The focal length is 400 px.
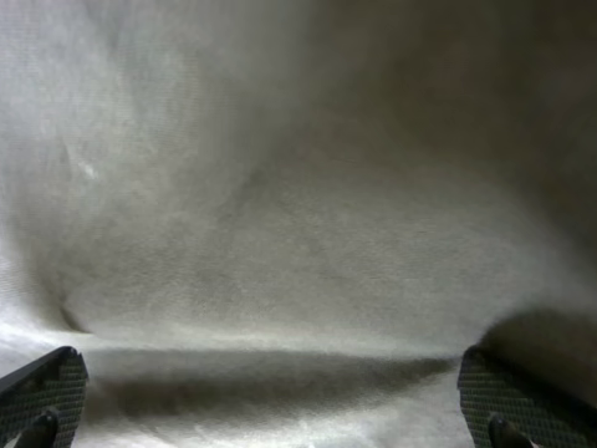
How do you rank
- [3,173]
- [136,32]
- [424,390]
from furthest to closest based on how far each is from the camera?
[424,390], [3,173], [136,32]

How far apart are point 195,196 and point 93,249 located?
1.31 inches

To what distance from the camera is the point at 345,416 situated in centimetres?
12.6

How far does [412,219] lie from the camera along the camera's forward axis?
0.243ft

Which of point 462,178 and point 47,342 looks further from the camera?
point 47,342

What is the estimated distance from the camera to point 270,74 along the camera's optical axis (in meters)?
0.060

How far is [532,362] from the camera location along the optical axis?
9.6 centimetres

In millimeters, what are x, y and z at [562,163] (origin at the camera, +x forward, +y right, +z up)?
(64, 40, 9)

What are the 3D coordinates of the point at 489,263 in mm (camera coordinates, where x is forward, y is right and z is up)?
(78, 36, -7)

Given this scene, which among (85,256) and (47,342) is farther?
(47,342)

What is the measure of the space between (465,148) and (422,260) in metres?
0.025

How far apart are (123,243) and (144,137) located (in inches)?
1.17

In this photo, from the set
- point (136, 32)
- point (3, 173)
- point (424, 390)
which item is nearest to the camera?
point (136, 32)

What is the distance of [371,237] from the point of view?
0.078 meters

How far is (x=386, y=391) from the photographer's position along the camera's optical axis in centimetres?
11.3

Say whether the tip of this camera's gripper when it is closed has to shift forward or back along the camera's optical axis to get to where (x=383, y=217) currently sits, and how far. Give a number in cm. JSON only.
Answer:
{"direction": "back", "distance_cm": 2.0}

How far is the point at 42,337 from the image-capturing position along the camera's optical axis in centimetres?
12.2

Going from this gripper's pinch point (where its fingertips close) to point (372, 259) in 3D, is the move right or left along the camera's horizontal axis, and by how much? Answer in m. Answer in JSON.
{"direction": "right", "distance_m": 0.021}

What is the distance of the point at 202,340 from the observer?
11.0 centimetres

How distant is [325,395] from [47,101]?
0.337 feet

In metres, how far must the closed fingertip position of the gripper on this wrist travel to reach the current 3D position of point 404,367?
0.035

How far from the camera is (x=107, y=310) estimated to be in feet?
0.351

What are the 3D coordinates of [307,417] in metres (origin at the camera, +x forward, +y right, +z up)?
(0.130, 0.003, -0.062)

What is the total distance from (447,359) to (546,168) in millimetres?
55

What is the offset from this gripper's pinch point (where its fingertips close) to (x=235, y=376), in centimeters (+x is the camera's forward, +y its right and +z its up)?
(2.4, -1.3, -1.1)

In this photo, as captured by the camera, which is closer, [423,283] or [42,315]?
[423,283]

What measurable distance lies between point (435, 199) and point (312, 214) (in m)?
0.022
